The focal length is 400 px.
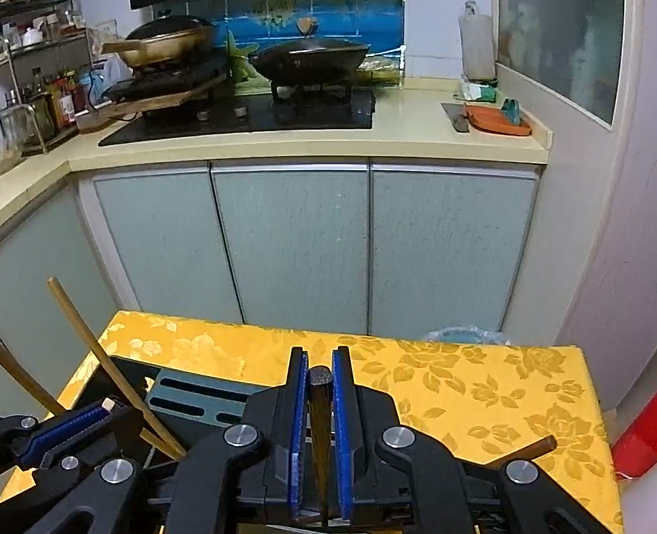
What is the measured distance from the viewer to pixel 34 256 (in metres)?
0.790

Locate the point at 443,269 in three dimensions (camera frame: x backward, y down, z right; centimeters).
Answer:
(-94.8, 0.6, 28.3)

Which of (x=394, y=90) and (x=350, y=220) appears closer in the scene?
(x=350, y=220)

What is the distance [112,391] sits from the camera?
0.260m

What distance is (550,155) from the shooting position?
0.712m

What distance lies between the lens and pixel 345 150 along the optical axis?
795mm

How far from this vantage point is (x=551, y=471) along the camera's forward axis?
0.311 metres

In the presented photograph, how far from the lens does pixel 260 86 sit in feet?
4.127

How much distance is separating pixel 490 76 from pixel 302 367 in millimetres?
1210

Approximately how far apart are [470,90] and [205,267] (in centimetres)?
92.6

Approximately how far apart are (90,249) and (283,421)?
1.170 metres

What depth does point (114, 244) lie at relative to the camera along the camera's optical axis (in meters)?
1.035

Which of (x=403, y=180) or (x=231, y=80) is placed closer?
(x=403, y=180)

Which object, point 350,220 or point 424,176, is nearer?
point 424,176

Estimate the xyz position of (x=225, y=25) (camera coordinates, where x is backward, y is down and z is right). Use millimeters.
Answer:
(-1128, -818, -346)

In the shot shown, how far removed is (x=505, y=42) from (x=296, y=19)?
0.663m

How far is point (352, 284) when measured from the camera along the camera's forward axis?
1.005m
